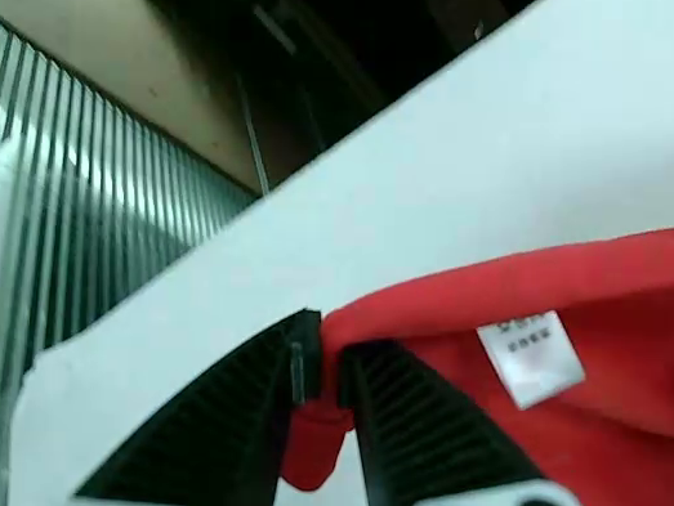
**Question:** Camera-to-spot at pixel [495, 179] range? Measure in mm. No need to be exact. Just the number.
**Answer:** 396

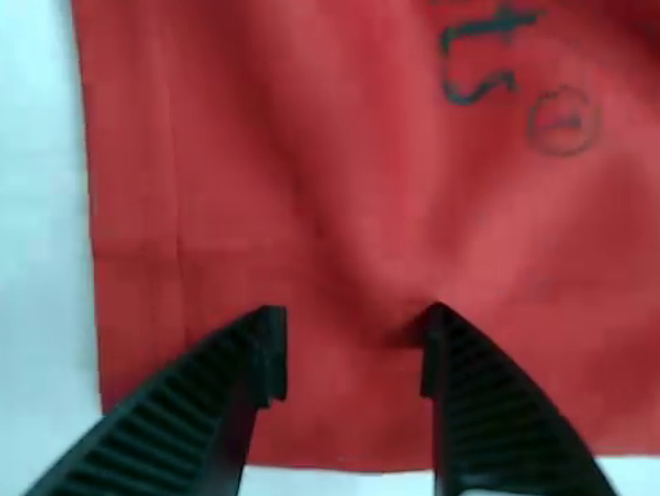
**Question:** Camera-to-red shirt at pixel [330, 114] range? Measure in mm. No need to be exact. Just the number.
**Answer:** 125

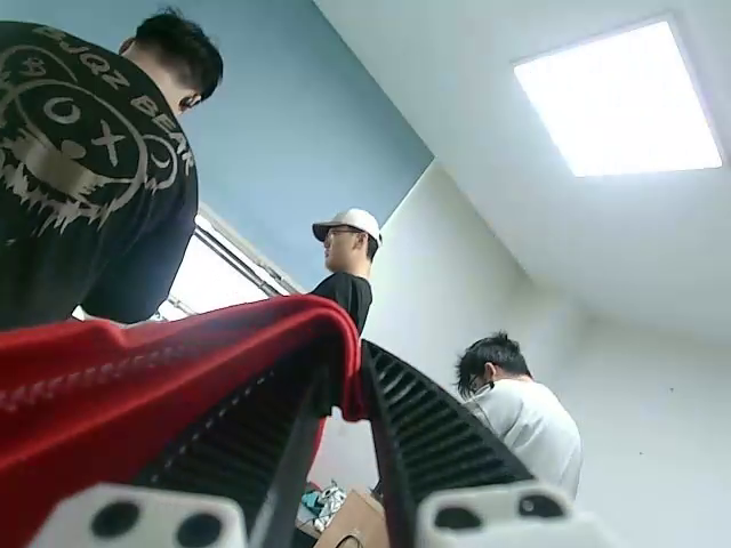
**Question:** Camera-to-spot at pixel [468, 325] range? Measure in mm. No need to be exact. Just the number.
**Answer:** 3614

